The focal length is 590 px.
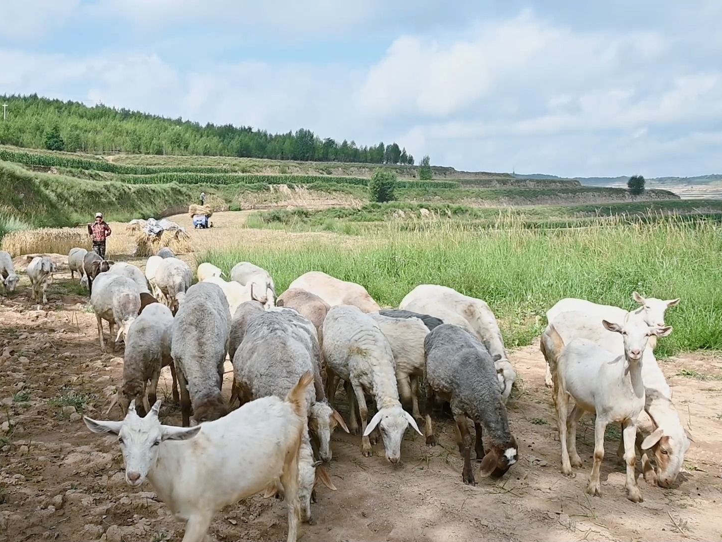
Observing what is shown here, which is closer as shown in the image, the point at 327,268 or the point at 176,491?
the point at 176,491

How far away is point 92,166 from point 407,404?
5553 cm

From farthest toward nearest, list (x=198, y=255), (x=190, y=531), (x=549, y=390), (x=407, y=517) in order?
(x=198, y=255)
(x=549, y=390)
(x=407, y=517)
(x=190, y=531)

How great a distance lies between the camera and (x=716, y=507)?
447 cm

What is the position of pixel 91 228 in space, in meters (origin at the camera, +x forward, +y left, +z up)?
(16.05, 7.46, 1.18)

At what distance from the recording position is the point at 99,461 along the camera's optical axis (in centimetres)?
484

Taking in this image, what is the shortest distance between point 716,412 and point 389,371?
374cm

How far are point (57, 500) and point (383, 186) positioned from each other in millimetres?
48350

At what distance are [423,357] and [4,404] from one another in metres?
4.37

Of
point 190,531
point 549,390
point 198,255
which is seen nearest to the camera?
point 190,531

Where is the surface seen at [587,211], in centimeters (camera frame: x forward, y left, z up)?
(4004, -1523, 399)

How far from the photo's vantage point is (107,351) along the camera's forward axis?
849cm

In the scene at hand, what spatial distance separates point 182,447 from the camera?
11.4 feet

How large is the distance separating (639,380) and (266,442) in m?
2.88

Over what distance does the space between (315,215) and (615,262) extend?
93.1ft

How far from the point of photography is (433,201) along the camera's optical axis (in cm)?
5096

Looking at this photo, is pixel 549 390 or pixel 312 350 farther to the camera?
pixel 549 390

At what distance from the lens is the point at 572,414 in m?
5.21

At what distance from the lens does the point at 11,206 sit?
2335 cm

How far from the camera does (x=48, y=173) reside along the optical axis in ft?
109

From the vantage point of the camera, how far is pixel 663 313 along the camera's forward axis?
513 centimetres

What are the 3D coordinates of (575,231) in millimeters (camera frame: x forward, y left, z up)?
(13440, -4832, 888)
